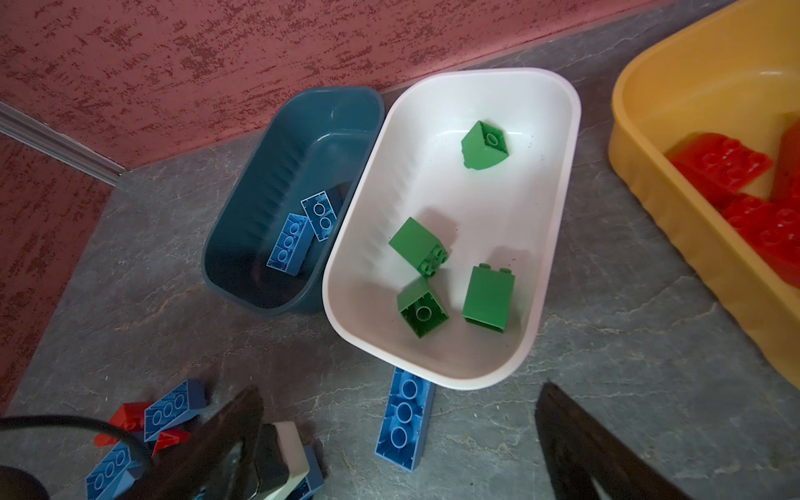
### Suppose a sheet of paper hides the photo's right half. Would most of the oblong blue lego at (181, 405) be hidden?
A. yes
B. no
B

### Which way should the wrist camera pan, right or left, to push the yellow-orange container at (718, 78) out of the image soonest?
A. right
B. left
B

